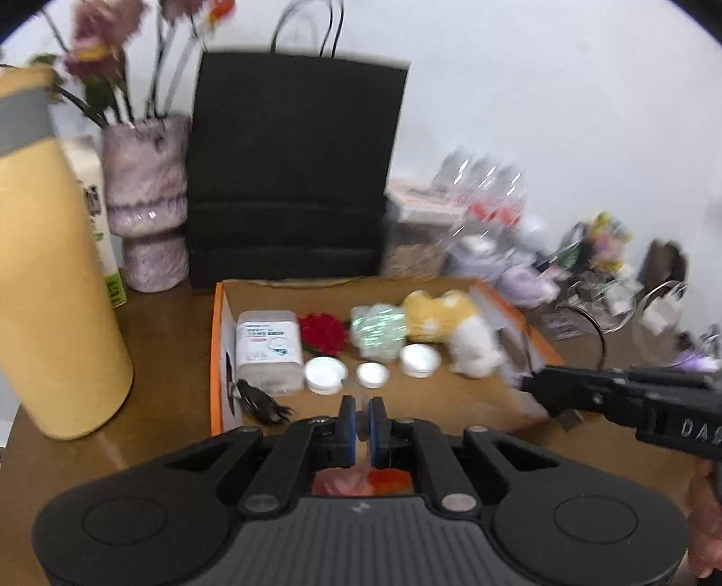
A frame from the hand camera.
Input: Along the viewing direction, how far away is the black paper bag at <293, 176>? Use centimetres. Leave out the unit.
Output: 37.5
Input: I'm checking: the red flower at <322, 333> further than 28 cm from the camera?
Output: yes
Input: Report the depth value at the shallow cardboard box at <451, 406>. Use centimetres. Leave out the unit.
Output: 33.9
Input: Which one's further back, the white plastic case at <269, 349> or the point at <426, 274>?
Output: point at <426, 274>
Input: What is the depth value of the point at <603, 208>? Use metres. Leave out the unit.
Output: 0.667
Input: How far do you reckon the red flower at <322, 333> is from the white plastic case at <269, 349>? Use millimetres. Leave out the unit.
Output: 69
